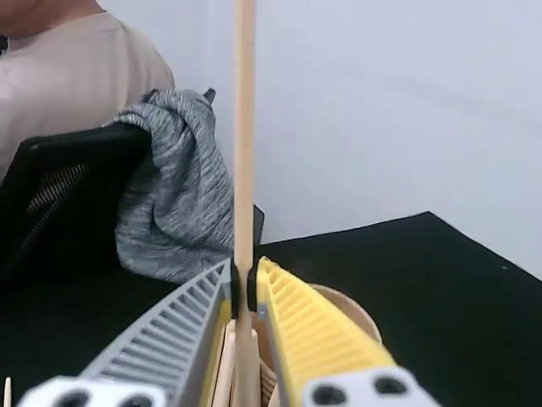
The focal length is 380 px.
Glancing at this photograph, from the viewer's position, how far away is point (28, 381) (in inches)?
13.71

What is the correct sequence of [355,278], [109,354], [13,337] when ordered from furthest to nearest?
1. [355,278]
2. [13,337]
3. [109,354]

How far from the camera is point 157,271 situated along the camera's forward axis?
483 millimetres

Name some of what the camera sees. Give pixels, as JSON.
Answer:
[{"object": "plain white wall", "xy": [381, 110]}]

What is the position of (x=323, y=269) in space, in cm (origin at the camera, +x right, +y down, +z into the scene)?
(8.9, 10.2, 55.5)

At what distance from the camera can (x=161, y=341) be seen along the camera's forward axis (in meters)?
0.089

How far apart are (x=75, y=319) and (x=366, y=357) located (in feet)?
1.363

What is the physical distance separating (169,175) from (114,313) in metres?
0.170

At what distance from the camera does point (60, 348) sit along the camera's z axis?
385mm

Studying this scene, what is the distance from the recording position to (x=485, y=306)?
20.96 inches

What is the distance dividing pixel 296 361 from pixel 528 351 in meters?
0.525

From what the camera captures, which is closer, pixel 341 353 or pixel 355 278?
pixel 341 353

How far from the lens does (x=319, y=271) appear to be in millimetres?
550

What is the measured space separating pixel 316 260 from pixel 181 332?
494 millimetres

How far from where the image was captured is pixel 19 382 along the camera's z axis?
347 millimetres

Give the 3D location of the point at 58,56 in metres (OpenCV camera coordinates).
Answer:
(-0.261, -0.182, 0.497)

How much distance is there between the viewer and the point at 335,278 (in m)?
0.542

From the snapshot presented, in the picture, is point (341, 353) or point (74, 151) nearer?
point (341, 353)
